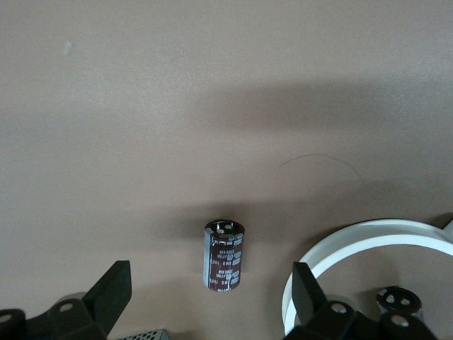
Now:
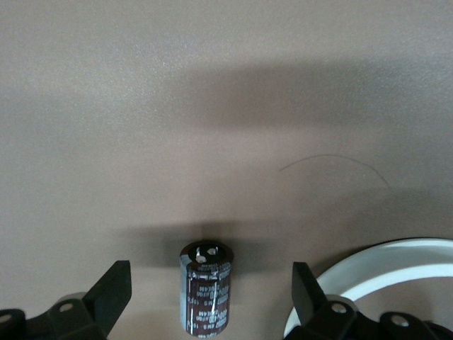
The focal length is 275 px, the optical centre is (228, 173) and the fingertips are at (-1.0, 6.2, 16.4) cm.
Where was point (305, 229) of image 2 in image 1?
[299, 211]
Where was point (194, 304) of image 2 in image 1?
[215, 265]
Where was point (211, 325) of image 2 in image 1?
[228, 281]
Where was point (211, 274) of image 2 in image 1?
[228, 240]
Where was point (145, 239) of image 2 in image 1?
[176, 218]
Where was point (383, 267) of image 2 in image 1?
[357, 239]
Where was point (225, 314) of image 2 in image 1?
[238, 274]
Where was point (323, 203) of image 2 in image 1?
[312, 191]
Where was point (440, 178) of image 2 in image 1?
[399, 173]
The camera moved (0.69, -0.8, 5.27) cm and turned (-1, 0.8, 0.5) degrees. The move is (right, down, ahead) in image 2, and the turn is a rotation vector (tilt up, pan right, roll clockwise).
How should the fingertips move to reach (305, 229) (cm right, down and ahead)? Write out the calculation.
Match in image 1: (299, 211)
Lens distortion: small
With the camera's turn undone = (299, 211) rotated by (1, -0.8, -0.5) degrees = (295, 205)
Parallax in y = 205 - 229 = -24 px
Pixels from centre = 205 - 173 = 32 px
Depth = (focal length * move down - pixels from centre * move ahead) / parallax = (275 * (-0.8) - 32 * 5.27) / (-24) = (-220 - 168.64) / (-24) = -388.64 / (-24) = 16.2 cm
Right of the camera = (x - centre x) * depth / focal length = (305 - 228) * 16.2 / 275 = 4.5 cm
Down from the camera = (y - centre y) * depth / focal length = (229 - 173) * 16.2 / 275 = 3.3 cm
Offset = (right, down, depth) - fingertips = (4.5, 3.3, 16.2) - (-1.0, 6.2, 16.4) = (5.5, -2.9, -0.2) cm
Is that point where the fingertips would close? no
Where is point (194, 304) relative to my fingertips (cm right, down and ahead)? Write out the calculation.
Match in image 1: (215, 265)
Lens distortion: small
With the camera's turn undone = (215, 265) rotated by (1, -0.8, -0.5) degrees = (212, 260)
Parallax in y = 260 - 304 = -44 px
Pixels from centre = 260 - 173 = 87 px
Depth = (focal length * move down - pixels from centre * move ahead) / parallax = (275 * (-0.8) - 87 * 5.27) / (-44) = (-220 - 458.49) / (-44) = -678.49 / (-44) = 15.4 cm
Right of the camera = (x - centre x) * depth / focal length = (194 - 228) * 15.4 / 275 = -1.9 cm
Down from the camera = (y - centre y) * depth / focal length = (304 - 173) * 15.4 / 275 = 7.3 cm
Offset = (right, down, depth) - fingertips = (-1.9, 7.3, 15.4) - (-1.0, 6.2, 16.4) = (-0.9, 1.1, -1.0) cm
Is that point where the fingertips would close? maybe
